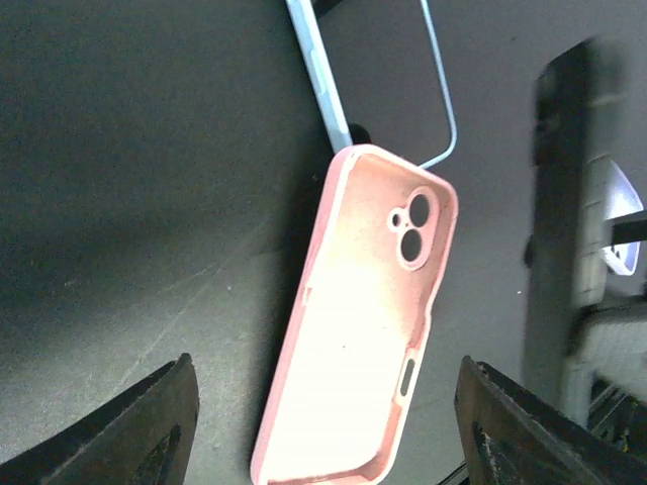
In the pointing direction, the distance still to close between the jaws and the pink case seen at x=364, y=332 is 7.6 cm.
I can touch the light blue-rimmed case seen at x=442, y=101 with my fingertips by moving 6.2 cm right, 4.8 cm up and 16.2 cm forward.
